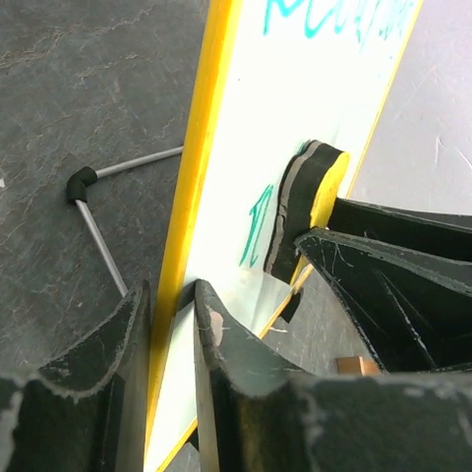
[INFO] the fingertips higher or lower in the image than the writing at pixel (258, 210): lower
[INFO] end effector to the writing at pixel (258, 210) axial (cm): 3.7
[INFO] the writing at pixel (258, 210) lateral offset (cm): right: 3.5
